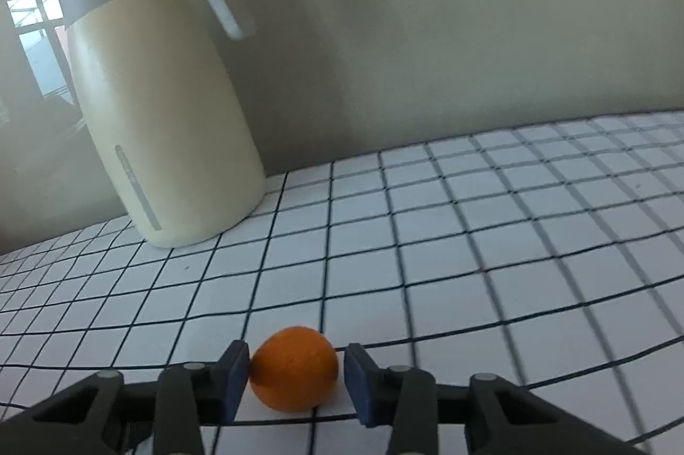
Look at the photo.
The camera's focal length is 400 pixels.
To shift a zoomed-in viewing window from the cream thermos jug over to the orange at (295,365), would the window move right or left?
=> right
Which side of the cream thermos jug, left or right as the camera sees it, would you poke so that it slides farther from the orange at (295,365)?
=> right
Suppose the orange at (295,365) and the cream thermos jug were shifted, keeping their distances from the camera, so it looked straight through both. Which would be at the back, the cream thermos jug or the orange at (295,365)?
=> the cream thermos jug
